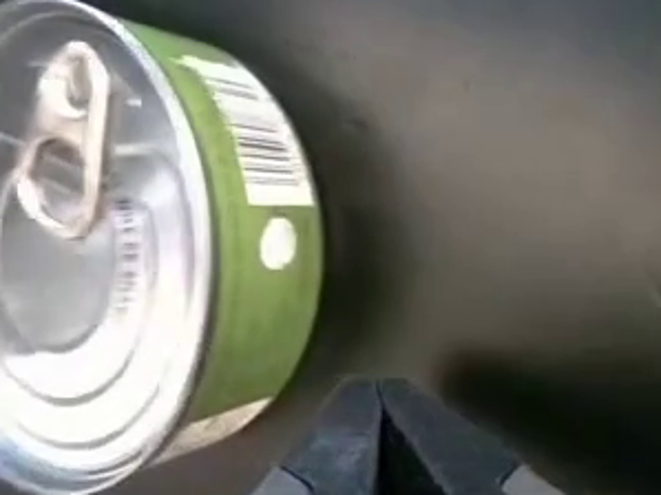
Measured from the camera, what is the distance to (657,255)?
0.104 meters

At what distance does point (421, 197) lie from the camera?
12.4 centimetres

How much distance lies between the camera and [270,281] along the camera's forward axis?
118 millimetres

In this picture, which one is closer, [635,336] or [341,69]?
[635,336]

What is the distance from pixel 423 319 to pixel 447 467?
53mm

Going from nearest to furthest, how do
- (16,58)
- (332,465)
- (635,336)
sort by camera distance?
(332,465)
(635,336)
(16,58)

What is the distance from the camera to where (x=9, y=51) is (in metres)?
0.128

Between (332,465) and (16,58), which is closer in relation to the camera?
(332,465)

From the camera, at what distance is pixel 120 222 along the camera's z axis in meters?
0.119

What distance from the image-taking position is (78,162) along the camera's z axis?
123 millimetres

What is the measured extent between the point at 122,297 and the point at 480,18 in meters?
0.074

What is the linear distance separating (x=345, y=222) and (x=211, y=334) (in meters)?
0.036

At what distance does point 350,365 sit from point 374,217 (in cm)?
2.8

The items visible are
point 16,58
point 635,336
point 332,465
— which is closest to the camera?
point 332,465

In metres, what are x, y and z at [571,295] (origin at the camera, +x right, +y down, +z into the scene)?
(0.037, 0.007, 0.111)

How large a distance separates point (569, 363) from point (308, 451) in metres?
0.052

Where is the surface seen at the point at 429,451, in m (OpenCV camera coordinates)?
(0.011, 0.022, 0.076)

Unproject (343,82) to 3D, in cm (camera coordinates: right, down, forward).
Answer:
(0.2, -3.0, 13.2)

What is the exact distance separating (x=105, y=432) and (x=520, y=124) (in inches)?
3.36

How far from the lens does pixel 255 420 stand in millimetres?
145

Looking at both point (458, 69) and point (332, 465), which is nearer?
point (332, 465)

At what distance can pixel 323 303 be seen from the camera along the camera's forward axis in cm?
13.5

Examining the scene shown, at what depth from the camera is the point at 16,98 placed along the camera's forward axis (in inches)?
5.16
